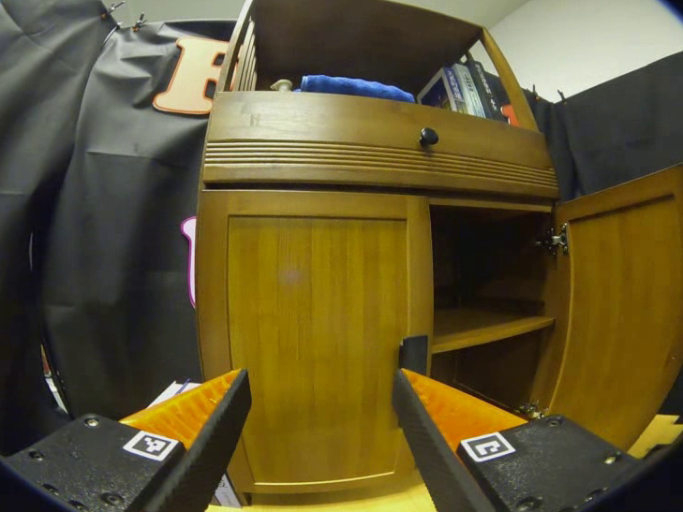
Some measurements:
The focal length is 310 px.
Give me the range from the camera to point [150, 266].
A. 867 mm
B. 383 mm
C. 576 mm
C. 576 mm
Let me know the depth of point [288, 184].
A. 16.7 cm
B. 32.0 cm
B. 32.0 cm
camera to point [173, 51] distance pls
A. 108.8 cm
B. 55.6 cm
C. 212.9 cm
B. 55.6 cm
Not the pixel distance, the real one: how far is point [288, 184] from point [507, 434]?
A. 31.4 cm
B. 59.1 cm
A. 31.4 cm
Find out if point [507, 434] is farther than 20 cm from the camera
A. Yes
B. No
B. No
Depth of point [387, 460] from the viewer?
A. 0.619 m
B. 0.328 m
B. 0.328 m
